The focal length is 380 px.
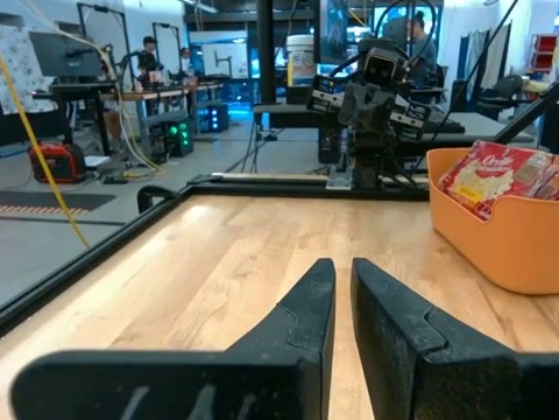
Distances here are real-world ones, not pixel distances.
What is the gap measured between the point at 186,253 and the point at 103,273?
0.11m

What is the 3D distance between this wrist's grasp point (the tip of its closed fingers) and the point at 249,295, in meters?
0.35

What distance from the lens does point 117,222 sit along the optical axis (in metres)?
3.00

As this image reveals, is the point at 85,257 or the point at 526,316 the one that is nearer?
the point at 526,316

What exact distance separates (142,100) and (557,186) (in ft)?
16.77

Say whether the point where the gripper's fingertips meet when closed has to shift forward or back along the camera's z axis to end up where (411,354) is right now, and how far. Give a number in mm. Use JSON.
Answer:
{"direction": "back", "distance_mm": 49}

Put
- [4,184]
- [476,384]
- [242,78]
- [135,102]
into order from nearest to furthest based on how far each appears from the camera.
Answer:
[476,384] → [4,184] → [135,102] → [242,78]

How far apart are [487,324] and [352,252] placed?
0.21 meters

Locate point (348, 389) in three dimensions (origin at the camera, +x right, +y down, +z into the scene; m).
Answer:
(0.057, 0.148, 0.306)

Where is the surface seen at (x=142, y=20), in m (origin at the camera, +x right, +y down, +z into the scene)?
(-1.830, -2.547, 5.216)

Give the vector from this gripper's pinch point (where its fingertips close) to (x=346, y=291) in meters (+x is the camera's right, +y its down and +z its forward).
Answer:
(0.061, 0.076, 0.333)

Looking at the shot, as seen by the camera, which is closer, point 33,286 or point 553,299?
point 553,299

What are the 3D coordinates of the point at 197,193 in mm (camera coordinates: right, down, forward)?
(-171, -35, 812)

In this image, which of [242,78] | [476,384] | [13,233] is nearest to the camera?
[476,384]

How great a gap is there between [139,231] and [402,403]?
0.62 meters

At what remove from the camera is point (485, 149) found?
500mm

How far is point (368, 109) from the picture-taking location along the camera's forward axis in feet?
1.71

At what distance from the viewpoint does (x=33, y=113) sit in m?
4.55

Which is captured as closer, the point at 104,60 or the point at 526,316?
the point at 526,316

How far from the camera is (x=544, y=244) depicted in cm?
37.0

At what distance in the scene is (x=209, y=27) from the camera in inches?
217.33

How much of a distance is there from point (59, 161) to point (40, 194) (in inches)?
19.15

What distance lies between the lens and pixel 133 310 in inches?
16.95

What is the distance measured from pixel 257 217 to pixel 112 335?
0.34 m

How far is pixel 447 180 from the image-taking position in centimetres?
53.8

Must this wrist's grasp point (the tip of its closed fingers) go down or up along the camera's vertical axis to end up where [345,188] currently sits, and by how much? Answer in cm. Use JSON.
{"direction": "up", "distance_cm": 6.3}

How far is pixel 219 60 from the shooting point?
553.5 centimetres
